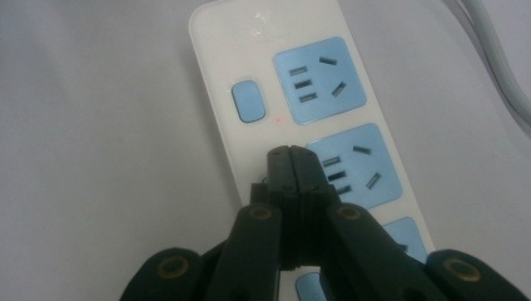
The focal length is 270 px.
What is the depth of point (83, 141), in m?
0.138
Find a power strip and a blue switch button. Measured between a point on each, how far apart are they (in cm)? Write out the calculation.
Power strip: at (289, 89), depth ~ 11.8 cm
Blue switch button: at (246, 94), depth ~ 11.7 cm
Difference across the image ~ 1.9 cm
Depth difference = 11.8 - 11.7 = 0.1 cm
Distance = sqrt(difference across the image**2 + depth difference**2) = sqrt(1.9**2 + 0.1**2) = 1.9 cm
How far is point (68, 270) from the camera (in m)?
0.129
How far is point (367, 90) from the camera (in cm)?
12.0
